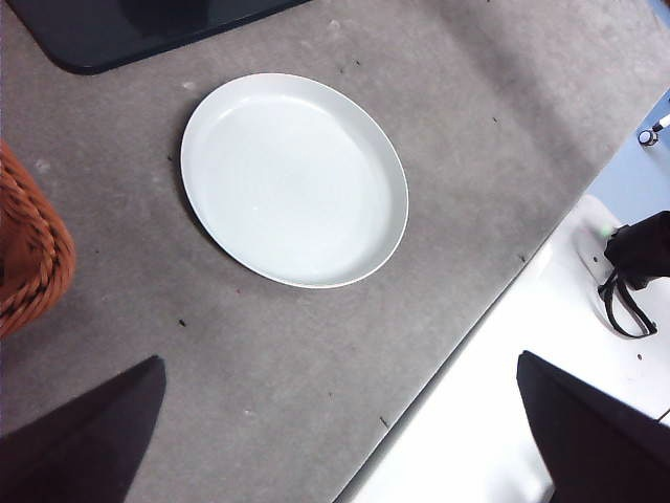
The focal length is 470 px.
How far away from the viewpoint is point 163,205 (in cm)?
33.7

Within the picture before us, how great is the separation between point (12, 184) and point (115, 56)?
0.159 meters

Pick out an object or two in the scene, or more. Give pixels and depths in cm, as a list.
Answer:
- plate (294,178): 38.6 cm

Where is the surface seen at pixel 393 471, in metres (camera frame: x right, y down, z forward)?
(0.036, 0.155, 0.338)

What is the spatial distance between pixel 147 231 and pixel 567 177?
17.74 inches

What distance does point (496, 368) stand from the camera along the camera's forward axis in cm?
40.7

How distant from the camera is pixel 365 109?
0.451 m

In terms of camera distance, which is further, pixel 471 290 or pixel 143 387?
pixel 471 290

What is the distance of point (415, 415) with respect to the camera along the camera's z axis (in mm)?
361

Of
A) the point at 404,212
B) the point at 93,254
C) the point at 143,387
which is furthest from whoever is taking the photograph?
the point at 404,212

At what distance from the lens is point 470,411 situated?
38.2cm

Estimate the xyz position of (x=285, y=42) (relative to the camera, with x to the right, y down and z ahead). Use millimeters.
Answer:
(-53, -193, 439)

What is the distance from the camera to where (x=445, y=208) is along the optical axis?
17.70 inches

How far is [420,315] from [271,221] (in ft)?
0.474

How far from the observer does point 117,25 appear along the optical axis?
36.6cm

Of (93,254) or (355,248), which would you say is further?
(355,248)

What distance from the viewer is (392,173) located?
1.377 ft

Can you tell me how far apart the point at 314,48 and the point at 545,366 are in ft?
1.351
